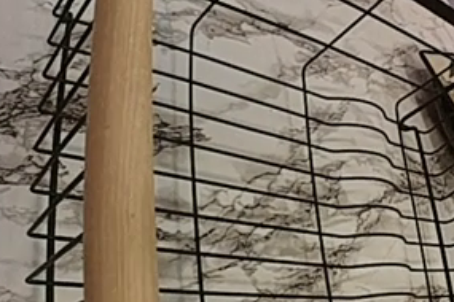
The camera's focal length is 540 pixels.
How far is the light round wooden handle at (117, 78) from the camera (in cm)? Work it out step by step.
Actual span ≈ 1.8 cm
Opposite edges: (90, 78), (152, 78)
Span in pixels = 152 - 90 = 62 px
Depth = focal length · actual span / span in pixels = 540 · 1.8 / 62 = 15.7 cm
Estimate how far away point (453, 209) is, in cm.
60.0
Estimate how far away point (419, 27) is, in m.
0.74
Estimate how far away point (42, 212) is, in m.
0.31
